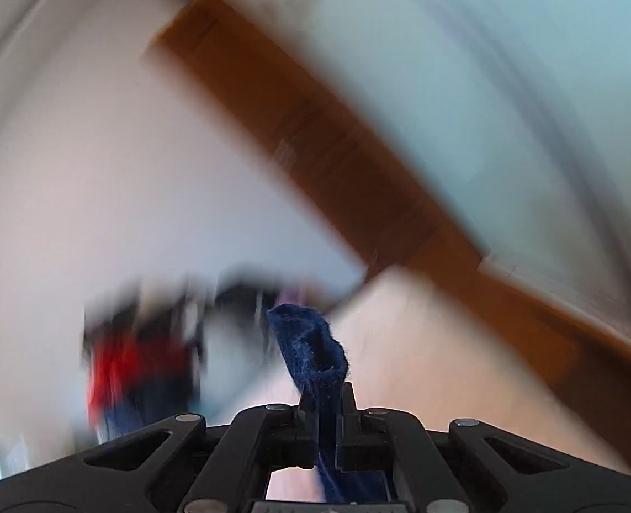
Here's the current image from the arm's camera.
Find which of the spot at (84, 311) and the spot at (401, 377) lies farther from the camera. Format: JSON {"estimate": "spot at (84, 311)"}
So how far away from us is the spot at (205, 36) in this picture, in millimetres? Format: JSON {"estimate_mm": 2237}
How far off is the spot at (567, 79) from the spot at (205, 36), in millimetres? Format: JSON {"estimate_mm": 2412}
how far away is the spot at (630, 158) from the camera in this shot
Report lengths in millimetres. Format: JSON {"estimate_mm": 365}
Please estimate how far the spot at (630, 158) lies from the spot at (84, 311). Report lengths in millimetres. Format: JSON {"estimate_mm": 2898}
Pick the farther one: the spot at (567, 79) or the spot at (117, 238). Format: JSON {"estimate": "spot at (117, 238)"}
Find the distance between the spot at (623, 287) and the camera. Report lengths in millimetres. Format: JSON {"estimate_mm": 580}
